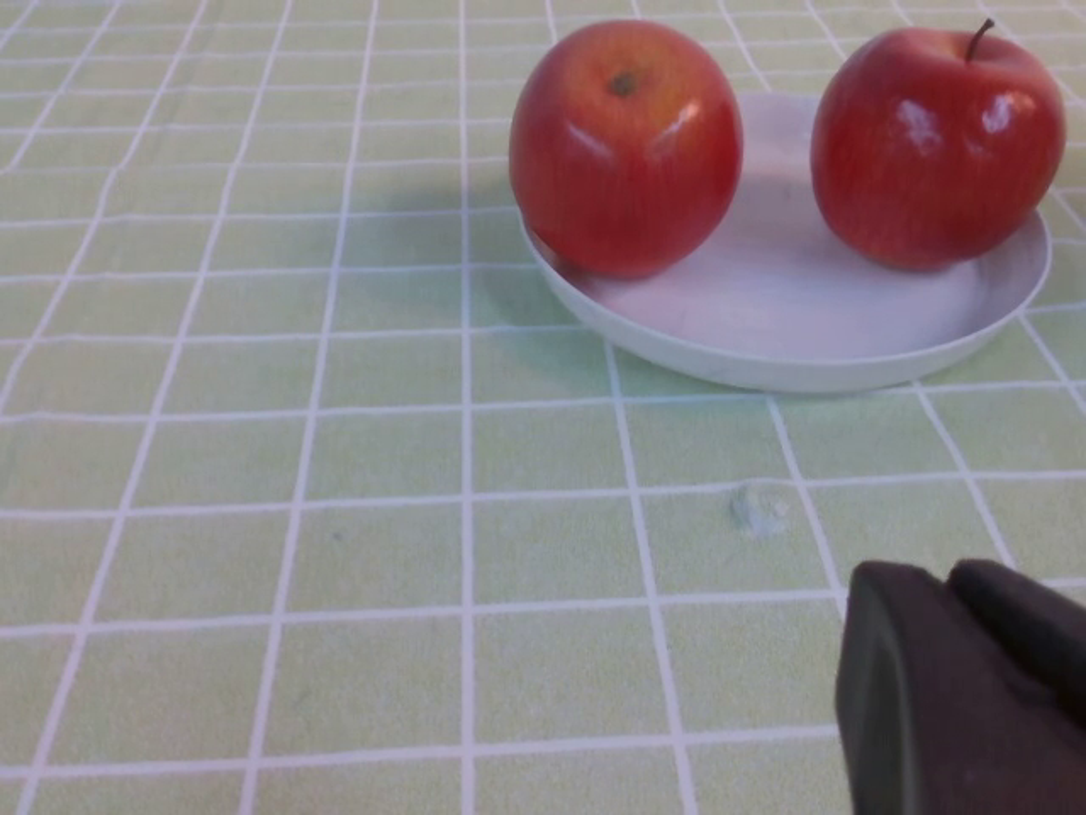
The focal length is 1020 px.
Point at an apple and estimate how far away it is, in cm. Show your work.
Pixel: (628, 128)
Opposite edges: (511, 132), (740, 165)
Span in the image = sqrt((740 - 511)^2 + (165 - 132)^2) = 231 px
True span: about 7.6 cm
Depth = focal length * true span / span in the image = 1020 * 7.6 / 231 = 33.6 cm
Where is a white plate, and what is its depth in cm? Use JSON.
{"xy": [774, 306], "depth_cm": 35.7}
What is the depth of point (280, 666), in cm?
25.2
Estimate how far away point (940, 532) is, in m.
0.282
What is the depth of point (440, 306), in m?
0.363
